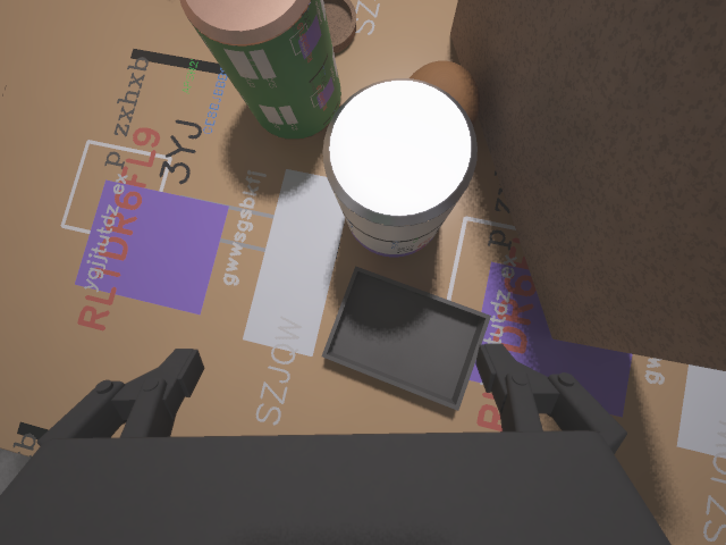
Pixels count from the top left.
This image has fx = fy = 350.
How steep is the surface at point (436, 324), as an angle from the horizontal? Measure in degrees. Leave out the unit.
0
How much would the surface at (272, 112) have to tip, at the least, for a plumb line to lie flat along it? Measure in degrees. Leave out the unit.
0
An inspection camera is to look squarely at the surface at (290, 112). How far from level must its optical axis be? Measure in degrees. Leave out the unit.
0
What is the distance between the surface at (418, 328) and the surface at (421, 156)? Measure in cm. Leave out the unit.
14
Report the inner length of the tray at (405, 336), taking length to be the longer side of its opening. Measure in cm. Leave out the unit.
10
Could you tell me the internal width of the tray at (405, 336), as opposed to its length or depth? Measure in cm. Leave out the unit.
6
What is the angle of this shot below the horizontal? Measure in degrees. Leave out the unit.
83
